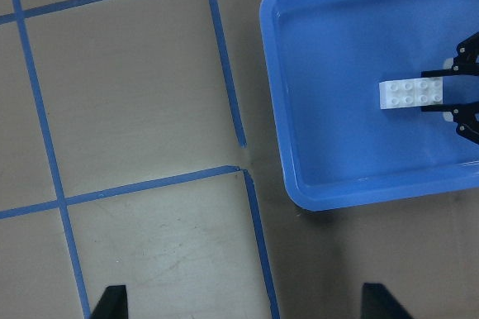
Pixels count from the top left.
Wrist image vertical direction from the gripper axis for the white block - Up
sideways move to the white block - Right 217 mm
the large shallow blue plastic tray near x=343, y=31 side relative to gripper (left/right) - Right
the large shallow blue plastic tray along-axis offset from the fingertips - 316 mm
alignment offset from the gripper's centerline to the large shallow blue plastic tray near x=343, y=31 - Right 140 mm, up 168 mm
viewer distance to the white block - 442 mm
